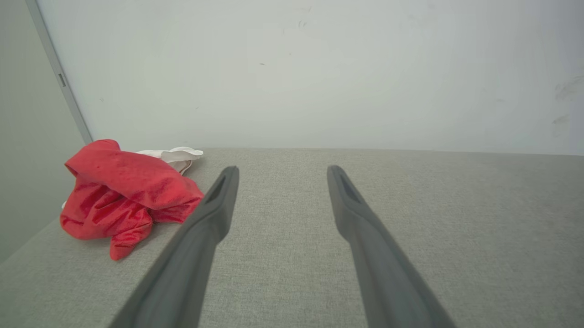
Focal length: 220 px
How far away from the viewer does pixel (80, 293) sit?
=> ~21.1 cm
how far past pixel (200, 234) is pixel (466, 312), depth-wise
=> ~11.1 cm
how far is the garment at (123, 191) from pixel (200, 234) in real life
=> ~22.9 cm
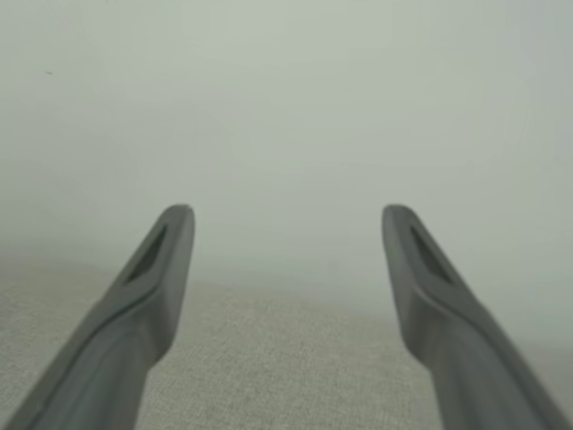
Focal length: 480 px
How far away from the viewer does pixel (359, 263) sit?
=> ~56.9 cm
how far past pixel (213, 410) is pixel (563, 204), depth-wise
=> ~19.8 cm
how far is pixel (194, 138) from pixel (359, 263) in real life
=> ~24.9 cm
